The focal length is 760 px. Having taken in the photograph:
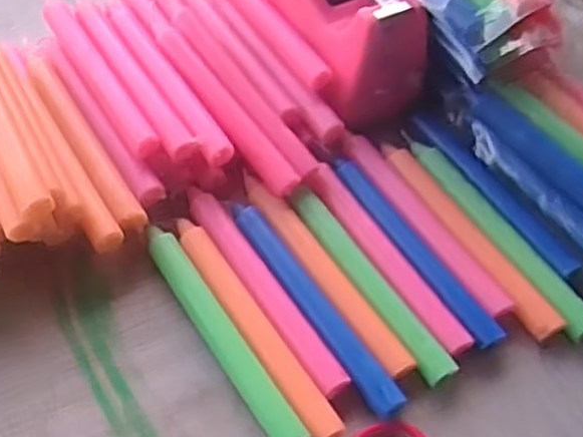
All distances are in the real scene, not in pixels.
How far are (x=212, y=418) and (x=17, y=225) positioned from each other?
0.154 meters

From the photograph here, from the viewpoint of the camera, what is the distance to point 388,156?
54.1 centimetres

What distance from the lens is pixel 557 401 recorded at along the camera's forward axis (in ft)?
1.522

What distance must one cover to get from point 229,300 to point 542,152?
22.4cm

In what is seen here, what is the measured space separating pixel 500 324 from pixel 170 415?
0.202 metres

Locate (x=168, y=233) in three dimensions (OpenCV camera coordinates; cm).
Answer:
(-7.7, 0.9, 46.8)

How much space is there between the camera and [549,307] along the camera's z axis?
0.479m

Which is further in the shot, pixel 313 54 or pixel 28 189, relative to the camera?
pixel 313 54

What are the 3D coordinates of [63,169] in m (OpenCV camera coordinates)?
(-0.141, -0.030, 0.459)

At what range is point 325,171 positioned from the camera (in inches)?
20.30

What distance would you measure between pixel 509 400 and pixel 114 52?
0.335 metres

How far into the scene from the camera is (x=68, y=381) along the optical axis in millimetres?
424

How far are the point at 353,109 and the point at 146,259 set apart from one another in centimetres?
18.4

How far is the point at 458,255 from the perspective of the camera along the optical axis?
0.496 meters

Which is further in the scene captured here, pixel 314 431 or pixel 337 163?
pixel 337 163

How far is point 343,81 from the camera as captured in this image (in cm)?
53.6

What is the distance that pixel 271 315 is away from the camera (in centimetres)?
45.3

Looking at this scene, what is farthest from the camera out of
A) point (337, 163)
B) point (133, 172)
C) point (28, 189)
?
point (337, 163)

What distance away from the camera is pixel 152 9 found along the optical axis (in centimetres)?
55.4

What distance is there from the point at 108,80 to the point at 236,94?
8.6 centimetres

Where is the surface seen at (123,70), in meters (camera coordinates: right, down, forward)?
(-0.114, -0.101, 0.508)

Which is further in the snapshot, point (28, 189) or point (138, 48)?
point (138, 48)

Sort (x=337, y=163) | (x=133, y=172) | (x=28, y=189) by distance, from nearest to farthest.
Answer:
1. (x=28, y=189)
2. (x=133, y=172)
3. (x=337, y=163)
